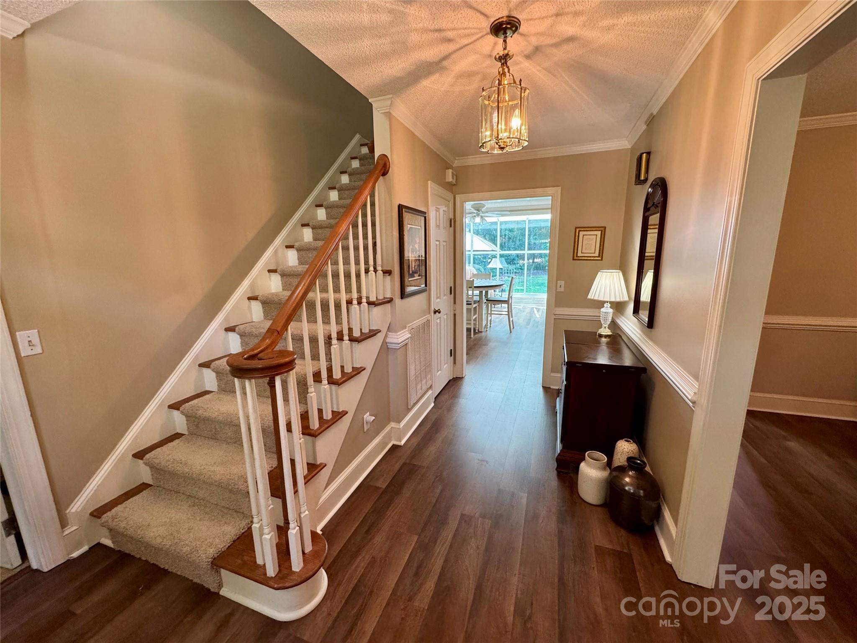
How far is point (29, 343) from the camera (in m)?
1.612
